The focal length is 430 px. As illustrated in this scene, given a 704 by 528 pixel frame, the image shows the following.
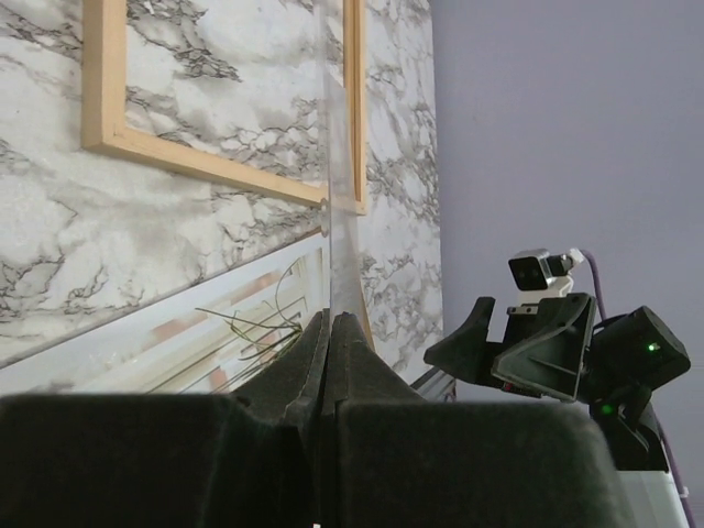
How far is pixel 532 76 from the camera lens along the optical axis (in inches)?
31.21

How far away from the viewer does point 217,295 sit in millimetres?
344

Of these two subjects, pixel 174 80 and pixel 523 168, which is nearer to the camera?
pixel 174 80

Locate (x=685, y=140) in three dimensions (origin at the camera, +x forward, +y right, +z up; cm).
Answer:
(69.1, 53.7, 20.9)

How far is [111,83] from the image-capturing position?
25.3 centimetres

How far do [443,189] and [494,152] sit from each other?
0.391 ft

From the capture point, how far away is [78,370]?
0.814 feet

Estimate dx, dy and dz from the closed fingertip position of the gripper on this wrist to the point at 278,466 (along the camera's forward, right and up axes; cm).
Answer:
(-9.9, -0.3, -0.4)

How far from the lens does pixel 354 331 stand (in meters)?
0.12

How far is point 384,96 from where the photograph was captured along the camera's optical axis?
64.6 centimetres

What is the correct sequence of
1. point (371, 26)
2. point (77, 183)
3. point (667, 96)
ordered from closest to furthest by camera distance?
point (77, 183) → point (371, 26) → point (667, 96)

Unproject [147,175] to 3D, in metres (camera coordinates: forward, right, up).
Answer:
(0.297, -0.144, 0.065)

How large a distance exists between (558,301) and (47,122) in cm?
43.1

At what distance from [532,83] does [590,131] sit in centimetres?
13.9

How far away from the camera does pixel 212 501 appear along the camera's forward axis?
0.105 feet

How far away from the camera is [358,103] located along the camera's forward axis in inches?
21.30

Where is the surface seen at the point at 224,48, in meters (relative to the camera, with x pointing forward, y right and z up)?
(0.362, -0.110, 0.186)

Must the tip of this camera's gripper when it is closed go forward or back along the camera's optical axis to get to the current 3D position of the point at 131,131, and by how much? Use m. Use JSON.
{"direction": "forward", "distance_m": 0.114}

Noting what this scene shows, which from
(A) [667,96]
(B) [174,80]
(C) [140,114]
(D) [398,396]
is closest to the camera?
(D) [398,396]

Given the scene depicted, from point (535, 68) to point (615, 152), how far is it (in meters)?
0.21

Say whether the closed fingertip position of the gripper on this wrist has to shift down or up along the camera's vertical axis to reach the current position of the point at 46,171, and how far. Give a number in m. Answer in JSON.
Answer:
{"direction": "up", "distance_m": 0.074}

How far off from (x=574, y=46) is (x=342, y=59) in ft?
1.58

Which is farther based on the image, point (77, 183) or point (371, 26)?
point (371, 26)

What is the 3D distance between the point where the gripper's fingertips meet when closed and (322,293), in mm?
331

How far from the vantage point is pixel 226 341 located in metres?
0.35

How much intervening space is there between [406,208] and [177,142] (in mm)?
450

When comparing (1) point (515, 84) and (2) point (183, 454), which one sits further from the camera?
(1) point (515, 84)
